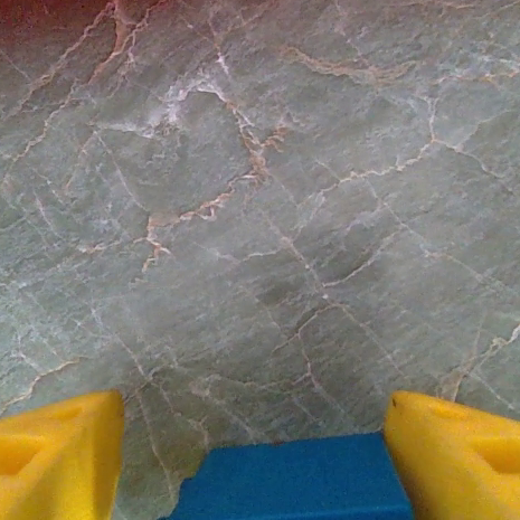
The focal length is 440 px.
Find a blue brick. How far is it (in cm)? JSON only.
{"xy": [289, 484], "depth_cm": 7.5}
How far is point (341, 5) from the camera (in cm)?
10.2
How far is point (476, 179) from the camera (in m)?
0.095
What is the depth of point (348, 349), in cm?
9.6
